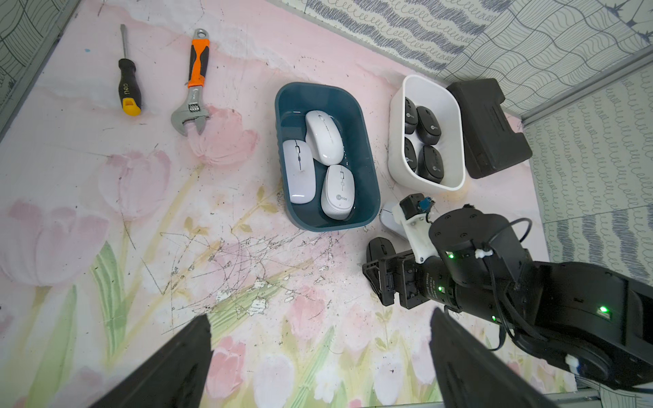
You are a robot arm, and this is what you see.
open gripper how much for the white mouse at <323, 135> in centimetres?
6.4 cm
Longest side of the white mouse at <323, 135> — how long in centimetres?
10.6 cm
